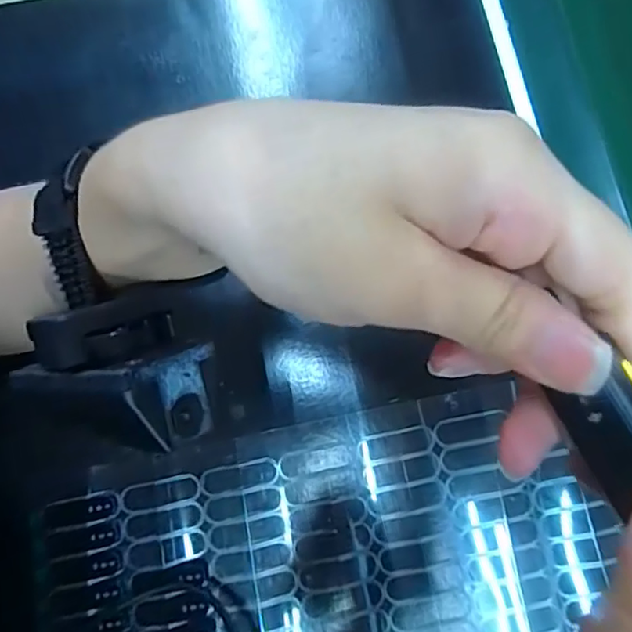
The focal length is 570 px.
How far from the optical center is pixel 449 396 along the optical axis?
303 millimetres

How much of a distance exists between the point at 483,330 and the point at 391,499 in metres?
0.201

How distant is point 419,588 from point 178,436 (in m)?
0.187

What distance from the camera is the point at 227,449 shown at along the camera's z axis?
306mm

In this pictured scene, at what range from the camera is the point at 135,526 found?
0.304m

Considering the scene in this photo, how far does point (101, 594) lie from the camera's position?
29.8 centimetres

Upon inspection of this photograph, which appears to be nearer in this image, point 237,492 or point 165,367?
point 165,367

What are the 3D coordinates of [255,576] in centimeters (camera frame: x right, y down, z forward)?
(-2.9, 12.6, 29.9)

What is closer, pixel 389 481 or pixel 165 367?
pixel 165 367

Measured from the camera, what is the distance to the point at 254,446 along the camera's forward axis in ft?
1.001

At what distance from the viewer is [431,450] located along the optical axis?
0.984ft

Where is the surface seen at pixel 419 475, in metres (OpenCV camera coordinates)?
(0.054, 0.080, 0.299)

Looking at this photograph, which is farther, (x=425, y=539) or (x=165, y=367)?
(x=425, y=539)

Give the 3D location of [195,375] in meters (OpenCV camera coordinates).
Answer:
(-0.034, 0.016, 0.166)

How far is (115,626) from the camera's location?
0.296 m

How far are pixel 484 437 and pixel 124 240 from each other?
0.708ft

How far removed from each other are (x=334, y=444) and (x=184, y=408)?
0.498 feet

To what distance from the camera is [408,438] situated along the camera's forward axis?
0.301 m

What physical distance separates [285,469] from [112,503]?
8.8 centimetres

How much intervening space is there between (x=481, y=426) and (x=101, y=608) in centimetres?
20.5

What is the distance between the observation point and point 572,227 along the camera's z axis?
0.106 m
